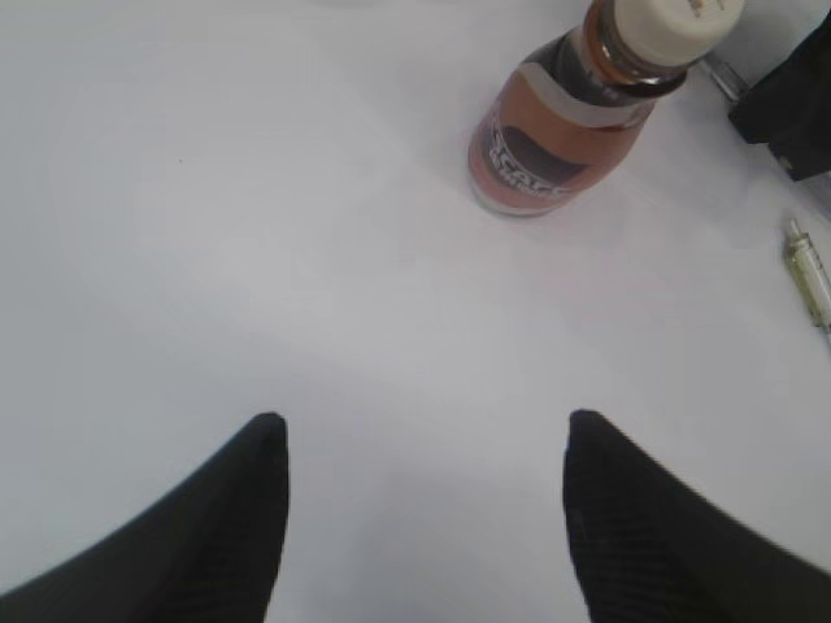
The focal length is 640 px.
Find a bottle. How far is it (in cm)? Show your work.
Location: (571, 117)
Opposite edges: (545, 45), (643, 127)
Size in pixels = sqrt((643 - 545)^2 + (127 - 45)^2) = 128 px
True size: about 4.5 cm
Distance = focal length * true size / size in pixels = 640 * 4.5 / 128 = 22.5 cm
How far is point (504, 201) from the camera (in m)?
0.294
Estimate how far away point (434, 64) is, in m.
0.324
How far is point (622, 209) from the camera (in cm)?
33.0
